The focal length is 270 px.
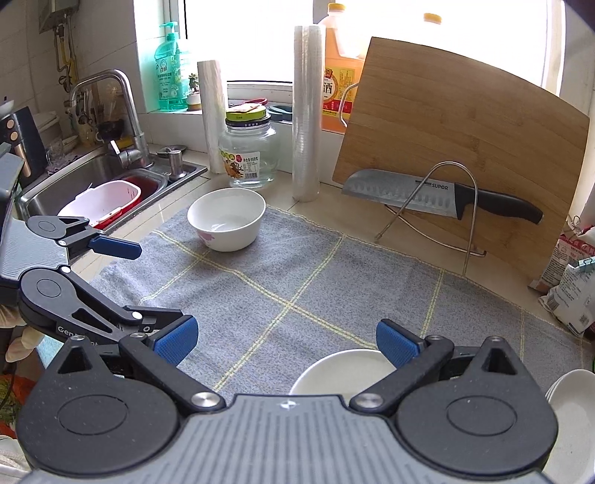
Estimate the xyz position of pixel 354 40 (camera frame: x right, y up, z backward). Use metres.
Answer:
(0.115, 0.366, -0.361)

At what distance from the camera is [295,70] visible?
0.342m

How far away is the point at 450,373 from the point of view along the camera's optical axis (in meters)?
0.075

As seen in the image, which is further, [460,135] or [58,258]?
[460,135]

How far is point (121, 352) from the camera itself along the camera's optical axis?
0.074m

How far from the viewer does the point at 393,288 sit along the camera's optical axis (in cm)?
33.0

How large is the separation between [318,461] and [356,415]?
15 mm

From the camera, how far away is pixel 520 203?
247mm

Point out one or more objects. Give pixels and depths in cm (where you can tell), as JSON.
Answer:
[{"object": "nested bowls", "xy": [342, 370], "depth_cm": 18.6}, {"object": "sink", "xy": [93, 182]}]

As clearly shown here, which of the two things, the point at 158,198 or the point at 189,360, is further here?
the point at 158,198

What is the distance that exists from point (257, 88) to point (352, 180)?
40.8 centimetres

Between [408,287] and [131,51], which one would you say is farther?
[131,51]

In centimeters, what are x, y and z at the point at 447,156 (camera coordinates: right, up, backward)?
(21.5, 13.1, -31.0)

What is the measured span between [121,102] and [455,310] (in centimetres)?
106.6

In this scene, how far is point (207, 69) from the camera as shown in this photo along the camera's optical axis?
0.423m

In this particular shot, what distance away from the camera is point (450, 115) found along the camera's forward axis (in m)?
0.292

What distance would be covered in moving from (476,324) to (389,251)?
162mm

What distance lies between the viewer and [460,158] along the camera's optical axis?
11.81 inches
